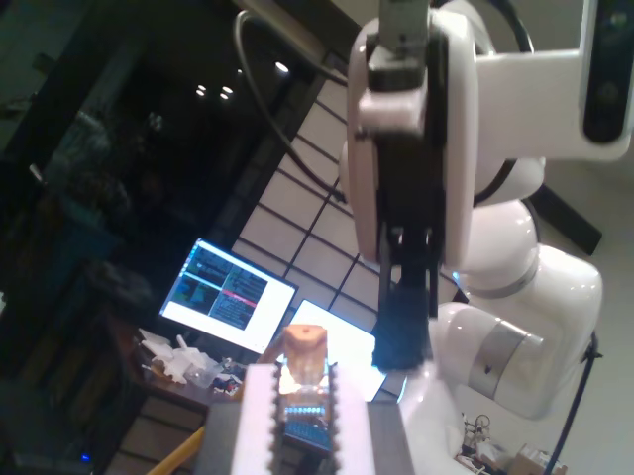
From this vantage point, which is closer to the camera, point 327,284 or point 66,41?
point 66,41

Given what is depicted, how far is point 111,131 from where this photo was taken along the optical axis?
2.944 m

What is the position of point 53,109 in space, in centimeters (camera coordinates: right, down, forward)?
(-123.4, -62.0, 284.7)

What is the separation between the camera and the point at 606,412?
126.01 inches

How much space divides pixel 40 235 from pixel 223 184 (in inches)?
35.69

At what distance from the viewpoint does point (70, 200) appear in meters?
2.899

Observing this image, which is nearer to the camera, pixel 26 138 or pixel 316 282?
pixel 26 138

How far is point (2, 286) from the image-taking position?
283.2cm

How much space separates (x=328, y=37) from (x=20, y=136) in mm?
1597

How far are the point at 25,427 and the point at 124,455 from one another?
0.677 meters

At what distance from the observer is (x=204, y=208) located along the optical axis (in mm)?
3147

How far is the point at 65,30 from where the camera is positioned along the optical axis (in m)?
2.862

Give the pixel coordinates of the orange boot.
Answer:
[305,346]

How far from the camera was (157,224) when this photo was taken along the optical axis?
3.060 meters

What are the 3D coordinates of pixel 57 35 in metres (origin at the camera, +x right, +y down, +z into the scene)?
(-1.218, -0.969, 2.853)

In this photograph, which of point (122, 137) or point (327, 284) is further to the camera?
point (327, 284)

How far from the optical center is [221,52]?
3.102 m

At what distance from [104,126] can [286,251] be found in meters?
1.147
